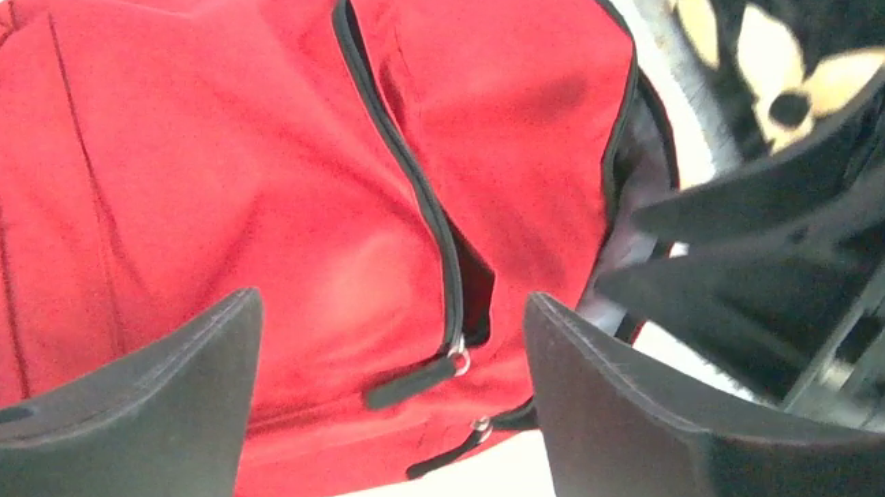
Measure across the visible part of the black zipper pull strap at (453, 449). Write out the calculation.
True size ≈ 5.3 cm
Edges: (413, 478), (491, 423)
Size in the image = √((491 - 413)² + (478 - 423)²) = 95 px
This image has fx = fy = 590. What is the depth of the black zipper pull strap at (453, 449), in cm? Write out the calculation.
Depth = focal length × true size / size in the image = 590 × 5.3 / 95 = 32.9 cm
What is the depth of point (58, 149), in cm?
27.9
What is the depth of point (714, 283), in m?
0.21
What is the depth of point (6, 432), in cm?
6.3
